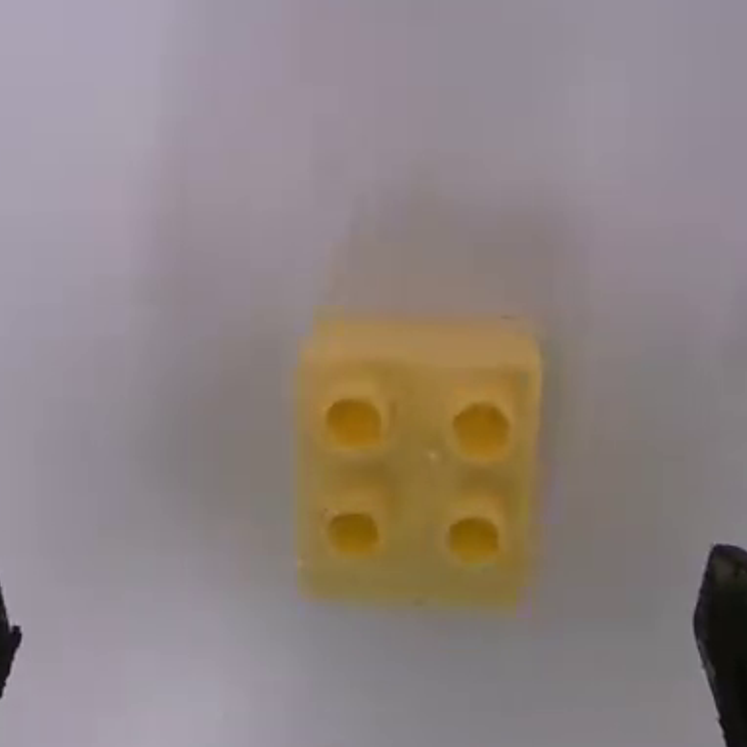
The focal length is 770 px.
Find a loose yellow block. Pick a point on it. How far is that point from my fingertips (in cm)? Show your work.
Where the fingertips would meet: pixel (352, 595), depth ≈ 9.5 cm
Loose yellow block: pixel (419, 464), depth ≈ 10.0 cm
Ahead = object depth - fingertip depth = 10.0 - 9.5 = 0.5 cm
Right of the fingertips ≈ 0.9 cm
Down from the fingertips ≈ -1.5 cm
Total distance = √(ahead² + right² + down²) = √(0.5² + 0.9² + (-1.5)²) = 1.8 cm
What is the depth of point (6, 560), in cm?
13.7
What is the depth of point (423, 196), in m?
0.11
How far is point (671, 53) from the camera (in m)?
0.10
